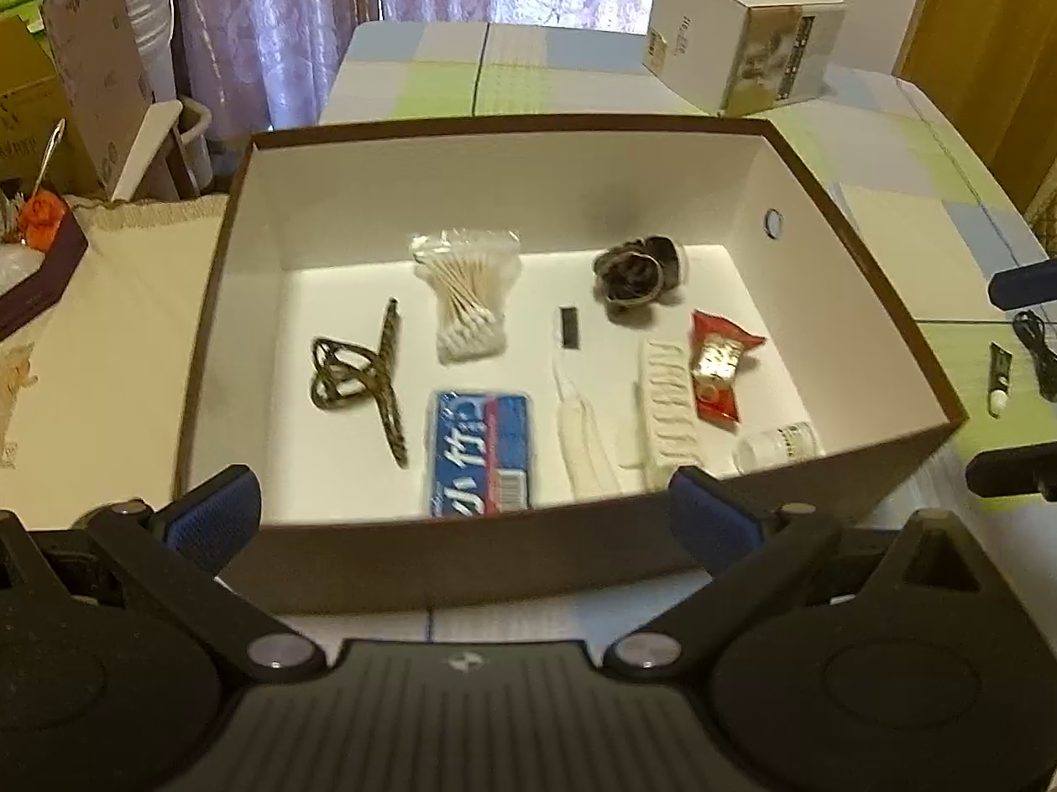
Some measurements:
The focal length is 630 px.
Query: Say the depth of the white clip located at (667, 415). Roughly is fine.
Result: 31 cm
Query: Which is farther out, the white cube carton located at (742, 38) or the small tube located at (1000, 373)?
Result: the white cube carton
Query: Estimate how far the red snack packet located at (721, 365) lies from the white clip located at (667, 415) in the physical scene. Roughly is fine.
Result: 7 cm
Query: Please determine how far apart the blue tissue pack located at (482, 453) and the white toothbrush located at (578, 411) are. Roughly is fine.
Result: 8 cm
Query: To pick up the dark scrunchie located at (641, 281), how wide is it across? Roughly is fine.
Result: 6 cm
